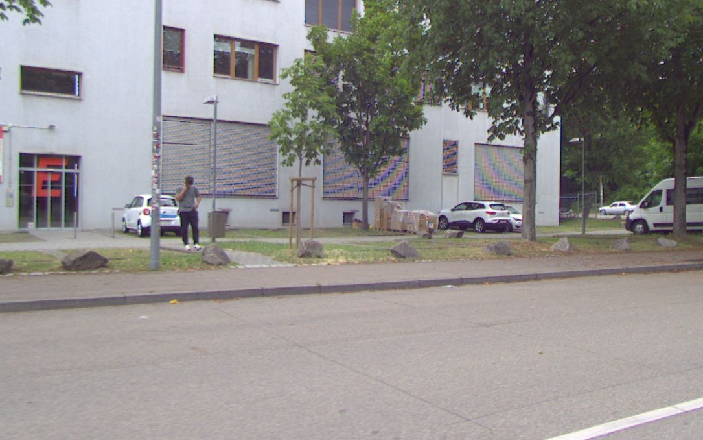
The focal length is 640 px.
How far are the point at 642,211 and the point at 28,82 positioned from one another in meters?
27.7

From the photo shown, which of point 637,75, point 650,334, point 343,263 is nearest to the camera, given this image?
point 650,334

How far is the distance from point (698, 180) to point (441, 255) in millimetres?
16951

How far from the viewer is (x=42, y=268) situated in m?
10.2

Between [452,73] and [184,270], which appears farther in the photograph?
[452,73]

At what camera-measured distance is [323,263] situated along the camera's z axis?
1254cm

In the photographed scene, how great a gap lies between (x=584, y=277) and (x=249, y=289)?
6.72 m

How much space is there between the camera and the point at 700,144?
30224mm

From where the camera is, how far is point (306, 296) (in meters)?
9.31

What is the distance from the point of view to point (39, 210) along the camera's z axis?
99.0ft

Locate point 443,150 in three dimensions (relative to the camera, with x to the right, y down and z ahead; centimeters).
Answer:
(543, -399, 3775)

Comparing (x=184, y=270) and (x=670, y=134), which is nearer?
(x=184, y=270)

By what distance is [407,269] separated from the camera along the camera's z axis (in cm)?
1183

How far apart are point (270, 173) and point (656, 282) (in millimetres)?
21927

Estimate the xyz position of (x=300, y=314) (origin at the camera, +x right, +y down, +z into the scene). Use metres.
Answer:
(-0.63, 1.11, 7.87)

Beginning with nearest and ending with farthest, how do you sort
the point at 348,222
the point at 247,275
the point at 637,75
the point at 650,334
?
the point at 650,334 → the point at 247,275 → the point at 637,75 → the point at 348,222

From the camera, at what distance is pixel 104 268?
10602mm

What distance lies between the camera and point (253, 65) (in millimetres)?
30803

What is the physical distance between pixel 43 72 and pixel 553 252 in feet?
77.0

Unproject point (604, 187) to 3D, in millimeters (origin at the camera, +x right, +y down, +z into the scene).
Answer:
(28485, -3535, 72132)

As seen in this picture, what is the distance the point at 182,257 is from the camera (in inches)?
476

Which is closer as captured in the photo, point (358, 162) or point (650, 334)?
point (650, 334)

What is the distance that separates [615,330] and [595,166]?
4364cm
